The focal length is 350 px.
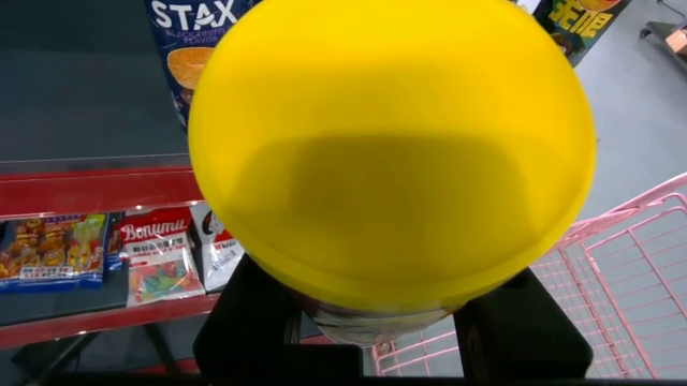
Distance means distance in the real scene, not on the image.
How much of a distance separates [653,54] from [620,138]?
37.09 inches

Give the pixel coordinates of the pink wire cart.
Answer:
[634,278]

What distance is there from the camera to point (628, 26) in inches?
98.05

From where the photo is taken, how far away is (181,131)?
0.326 meters

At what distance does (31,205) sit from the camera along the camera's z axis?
0.290 metres

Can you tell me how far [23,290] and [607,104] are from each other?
104.62 inches

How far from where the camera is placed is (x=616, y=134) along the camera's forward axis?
1974 millimetres

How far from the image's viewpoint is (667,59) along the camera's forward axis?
238.6cm

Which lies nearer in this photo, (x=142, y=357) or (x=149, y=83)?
(x=149, y=83)

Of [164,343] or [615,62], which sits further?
[615,62]

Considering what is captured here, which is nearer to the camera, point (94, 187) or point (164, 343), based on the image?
point (94, 187)

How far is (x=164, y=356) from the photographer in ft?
3.078

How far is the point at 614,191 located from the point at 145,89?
2.097m

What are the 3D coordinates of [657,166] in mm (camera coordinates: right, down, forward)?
(1710, -168, 1928)

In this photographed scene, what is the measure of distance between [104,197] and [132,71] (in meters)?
0.138

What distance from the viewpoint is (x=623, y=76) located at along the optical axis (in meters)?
2.228

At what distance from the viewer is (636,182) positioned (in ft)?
5.993

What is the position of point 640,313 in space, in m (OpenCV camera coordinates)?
(1.052, 0.412, 1.260)
